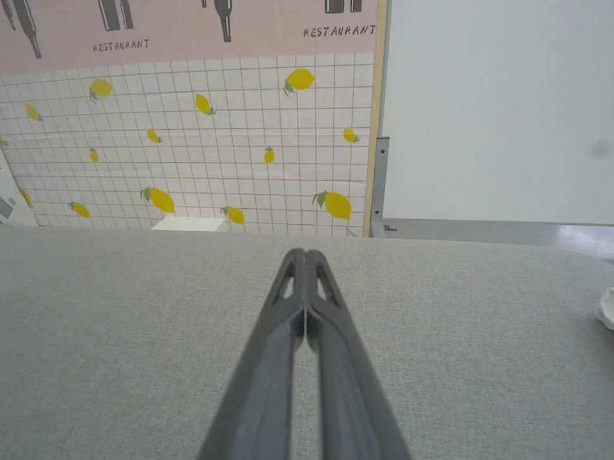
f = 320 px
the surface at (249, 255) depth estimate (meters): 0.42
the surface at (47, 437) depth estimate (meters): 0.21
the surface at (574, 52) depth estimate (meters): 0.85
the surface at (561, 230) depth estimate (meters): 1.09
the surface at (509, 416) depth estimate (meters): 0.22
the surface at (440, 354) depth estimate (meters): 0.27
